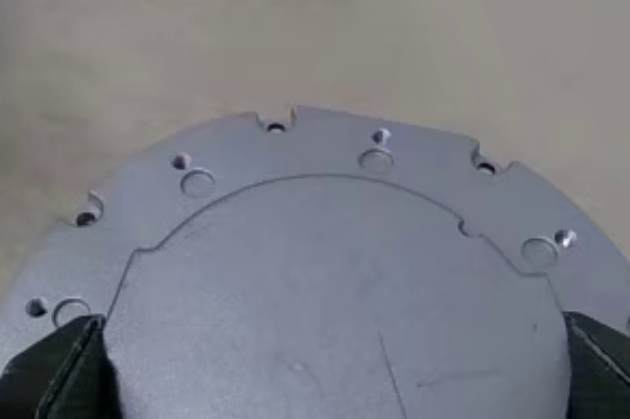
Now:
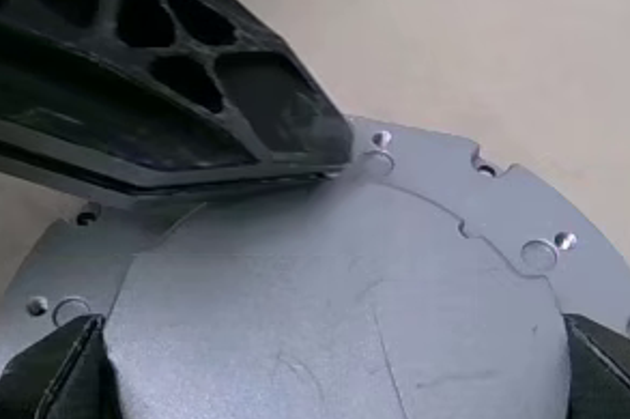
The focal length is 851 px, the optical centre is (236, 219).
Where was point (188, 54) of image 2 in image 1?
moved
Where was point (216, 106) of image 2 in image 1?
moved
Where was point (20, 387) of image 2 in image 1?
on the gripper
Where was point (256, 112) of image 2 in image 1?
moved
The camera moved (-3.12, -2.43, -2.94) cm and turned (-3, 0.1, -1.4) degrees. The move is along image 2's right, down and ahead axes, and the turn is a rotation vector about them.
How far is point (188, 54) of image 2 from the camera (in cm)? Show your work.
In image 1: it moved, so can't triangulate
Depth ≈ 10.1 cm
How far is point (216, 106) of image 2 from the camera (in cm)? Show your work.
In image 1: it moved, so can't triangulate
Depth ≈ 10.3 cm
